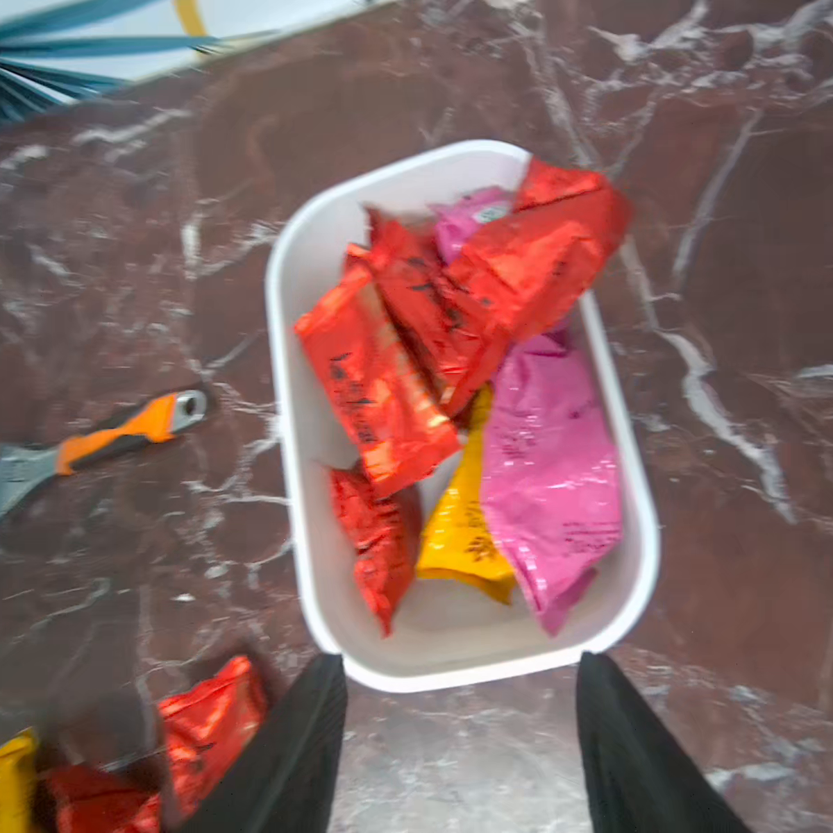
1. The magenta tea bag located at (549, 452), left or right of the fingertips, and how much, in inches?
Close to 1.5 in to the right.
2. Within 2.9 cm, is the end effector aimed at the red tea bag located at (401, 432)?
no
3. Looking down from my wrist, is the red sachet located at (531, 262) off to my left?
no
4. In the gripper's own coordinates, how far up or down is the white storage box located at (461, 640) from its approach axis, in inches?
It's 4.7 in down in the gripper's frame.
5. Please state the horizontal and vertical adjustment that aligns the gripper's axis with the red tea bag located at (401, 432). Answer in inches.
Move 1.2 in to the left and 1.0 in down.
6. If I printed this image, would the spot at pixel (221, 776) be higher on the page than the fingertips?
No.
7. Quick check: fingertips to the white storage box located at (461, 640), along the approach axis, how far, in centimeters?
Roughly 10.4 cm ahead of the tips.
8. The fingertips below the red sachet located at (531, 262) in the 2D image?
Yes.
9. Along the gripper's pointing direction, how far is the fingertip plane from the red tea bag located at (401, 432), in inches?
Estimated 5.7 in.
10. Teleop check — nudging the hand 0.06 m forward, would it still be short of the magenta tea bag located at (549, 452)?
yes
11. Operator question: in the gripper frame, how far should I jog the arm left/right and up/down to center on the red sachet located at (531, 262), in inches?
The in-plane displacement from the gripper axis to the red sachet located at (531, 262) amounts to 1.2 in to the right and 2.0 in up.
